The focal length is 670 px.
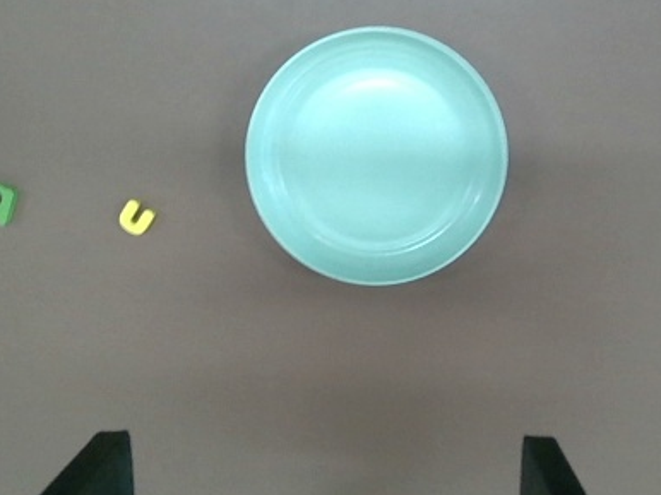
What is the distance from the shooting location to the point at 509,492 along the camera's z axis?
23.65 inches

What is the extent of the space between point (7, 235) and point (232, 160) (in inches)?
7.85

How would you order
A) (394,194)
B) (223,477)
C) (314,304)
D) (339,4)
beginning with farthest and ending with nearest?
(223,477) > (314,304) > (394,194) > (339,4)

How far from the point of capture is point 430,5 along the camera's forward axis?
1.600 ft

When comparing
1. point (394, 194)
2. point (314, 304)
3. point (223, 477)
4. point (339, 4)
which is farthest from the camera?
point (223, 477)

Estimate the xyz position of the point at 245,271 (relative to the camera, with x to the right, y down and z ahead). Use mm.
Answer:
(-70, 19, 560)

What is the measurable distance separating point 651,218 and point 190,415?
0.43 m

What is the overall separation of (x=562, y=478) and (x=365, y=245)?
0.41 m

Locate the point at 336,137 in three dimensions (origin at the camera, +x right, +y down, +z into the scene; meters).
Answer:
(0.005, -0.087, 0.519)

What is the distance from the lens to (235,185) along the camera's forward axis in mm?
539

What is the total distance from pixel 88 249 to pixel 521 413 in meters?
0.40

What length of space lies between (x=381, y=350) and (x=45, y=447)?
1.037 feet

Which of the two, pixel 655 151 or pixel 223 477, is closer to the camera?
pixel 655 151

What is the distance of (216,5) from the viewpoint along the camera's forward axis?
1.639 feet

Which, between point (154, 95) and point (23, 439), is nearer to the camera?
point (154, 95)

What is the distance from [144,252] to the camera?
22.08 inches

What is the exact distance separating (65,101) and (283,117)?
0.567 feet

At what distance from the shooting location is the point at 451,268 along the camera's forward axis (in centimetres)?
54.6

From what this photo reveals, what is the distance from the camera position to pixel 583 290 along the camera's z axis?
54.3cm

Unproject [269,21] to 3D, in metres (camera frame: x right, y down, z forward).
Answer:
(-0.046, -0.172, 0.500)

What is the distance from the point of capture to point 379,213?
53.3 centimetres

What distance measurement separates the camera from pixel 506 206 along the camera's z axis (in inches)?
20.77
